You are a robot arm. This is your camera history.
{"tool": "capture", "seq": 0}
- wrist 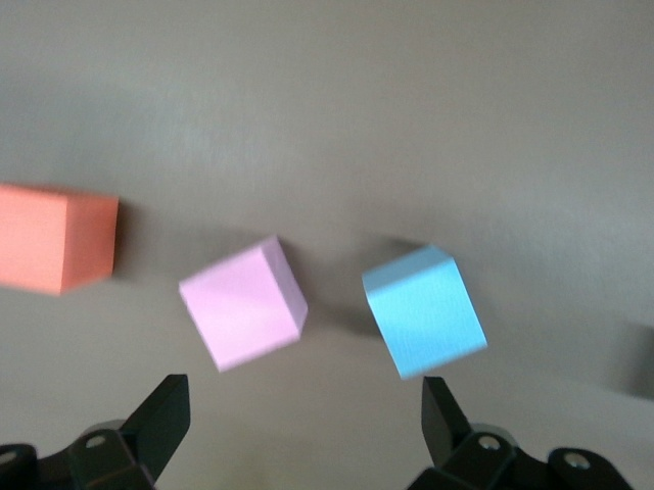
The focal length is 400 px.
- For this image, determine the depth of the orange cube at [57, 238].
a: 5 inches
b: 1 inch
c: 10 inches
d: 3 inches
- c
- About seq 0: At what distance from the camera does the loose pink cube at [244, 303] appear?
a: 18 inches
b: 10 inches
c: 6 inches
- b
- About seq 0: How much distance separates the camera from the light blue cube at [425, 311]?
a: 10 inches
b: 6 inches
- a
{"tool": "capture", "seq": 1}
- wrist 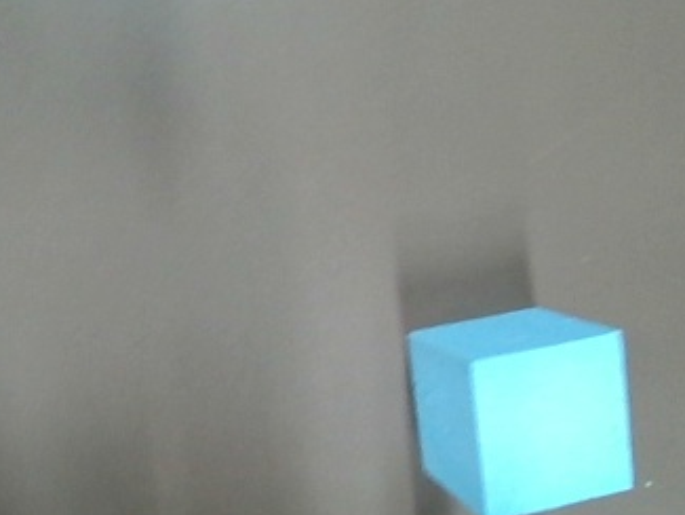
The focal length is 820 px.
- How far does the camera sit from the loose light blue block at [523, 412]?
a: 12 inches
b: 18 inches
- a
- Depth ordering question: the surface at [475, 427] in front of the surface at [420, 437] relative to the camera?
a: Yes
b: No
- a
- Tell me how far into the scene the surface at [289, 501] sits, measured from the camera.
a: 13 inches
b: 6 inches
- a
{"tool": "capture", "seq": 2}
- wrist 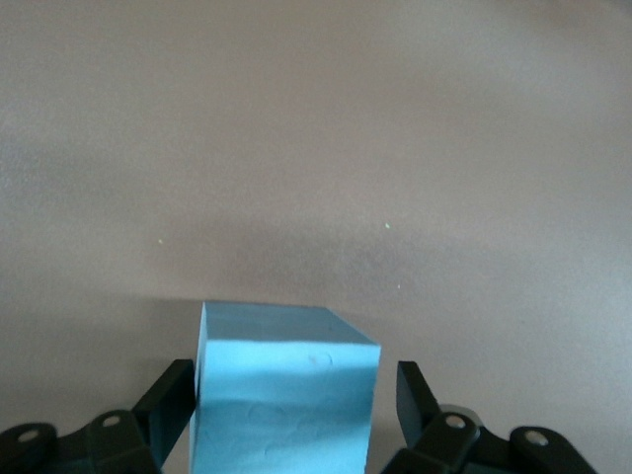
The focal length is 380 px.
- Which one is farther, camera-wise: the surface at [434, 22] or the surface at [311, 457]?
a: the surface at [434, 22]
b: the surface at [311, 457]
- a
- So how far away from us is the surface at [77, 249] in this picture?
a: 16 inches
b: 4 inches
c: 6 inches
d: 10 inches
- c
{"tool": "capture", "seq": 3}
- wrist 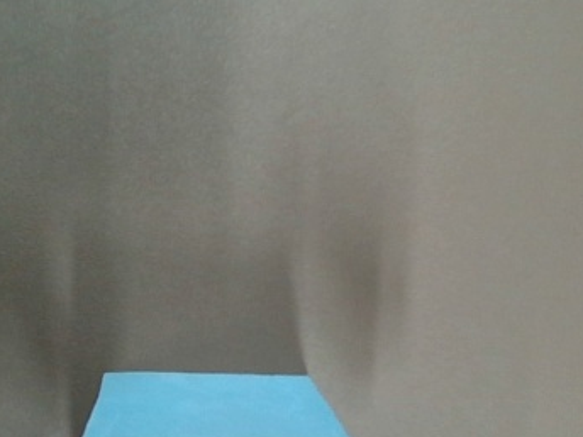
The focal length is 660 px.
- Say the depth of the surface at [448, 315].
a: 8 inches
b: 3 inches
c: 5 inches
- a
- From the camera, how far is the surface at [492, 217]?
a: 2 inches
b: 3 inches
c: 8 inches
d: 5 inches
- c
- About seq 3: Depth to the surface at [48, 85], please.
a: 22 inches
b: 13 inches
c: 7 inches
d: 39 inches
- c
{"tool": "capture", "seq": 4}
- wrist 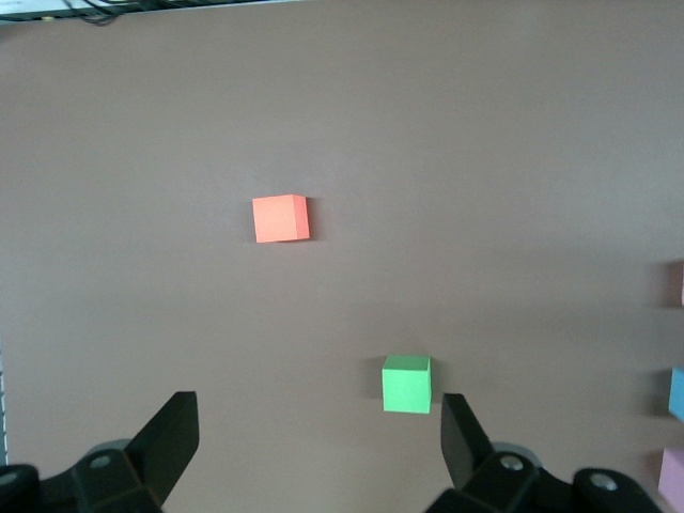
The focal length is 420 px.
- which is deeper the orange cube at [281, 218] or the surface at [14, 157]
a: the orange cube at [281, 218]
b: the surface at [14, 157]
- b
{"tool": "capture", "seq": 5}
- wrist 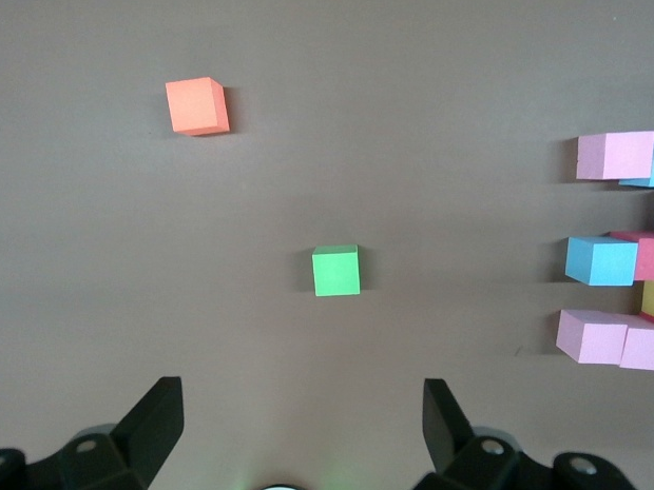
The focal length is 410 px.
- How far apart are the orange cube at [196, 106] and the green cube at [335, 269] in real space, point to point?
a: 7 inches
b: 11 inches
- b
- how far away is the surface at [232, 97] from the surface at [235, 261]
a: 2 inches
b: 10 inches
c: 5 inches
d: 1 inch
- b
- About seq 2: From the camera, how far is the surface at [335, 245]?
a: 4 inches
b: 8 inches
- b
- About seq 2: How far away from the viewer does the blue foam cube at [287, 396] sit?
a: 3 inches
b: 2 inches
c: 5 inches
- c
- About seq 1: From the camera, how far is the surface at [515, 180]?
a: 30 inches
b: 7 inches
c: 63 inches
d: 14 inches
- d
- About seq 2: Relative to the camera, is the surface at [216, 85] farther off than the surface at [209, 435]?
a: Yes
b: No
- a
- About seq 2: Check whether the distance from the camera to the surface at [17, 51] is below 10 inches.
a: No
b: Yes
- b
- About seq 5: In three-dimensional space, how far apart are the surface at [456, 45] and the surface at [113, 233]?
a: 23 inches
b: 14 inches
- a
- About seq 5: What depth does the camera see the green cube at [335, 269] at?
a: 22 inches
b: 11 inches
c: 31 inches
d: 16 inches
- a
